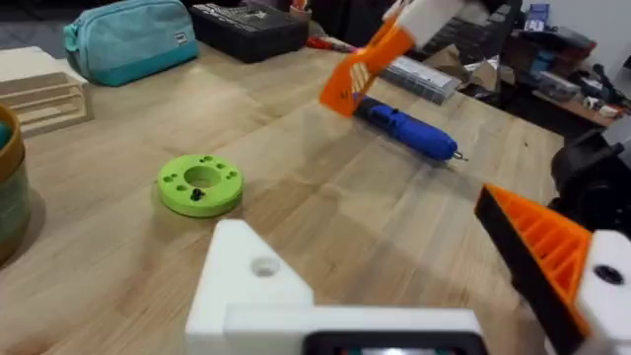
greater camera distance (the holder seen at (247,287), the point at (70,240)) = The point at (70,240).
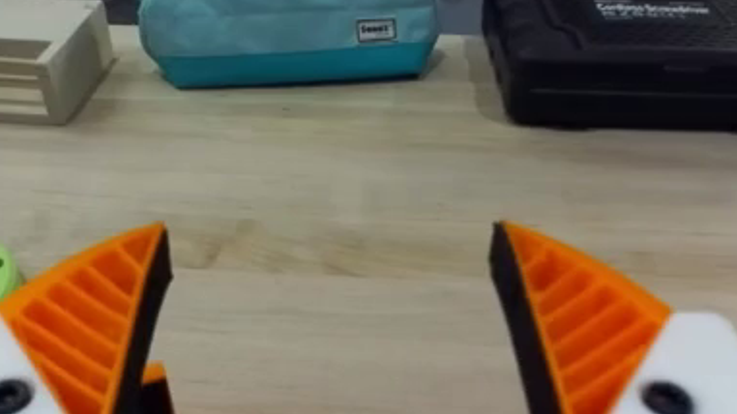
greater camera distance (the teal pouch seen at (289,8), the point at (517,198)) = The teal pouch seen at (289,8).
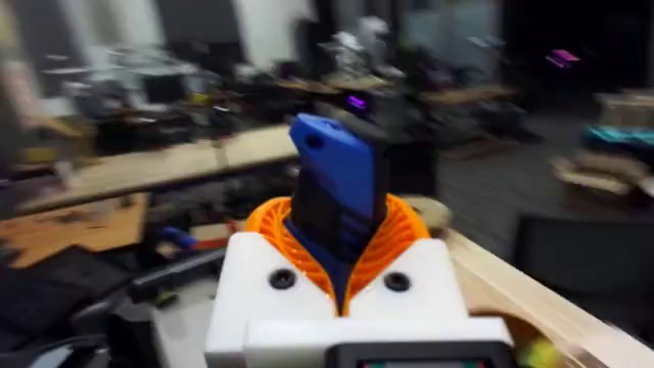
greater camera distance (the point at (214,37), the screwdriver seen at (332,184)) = The point at (214,37).
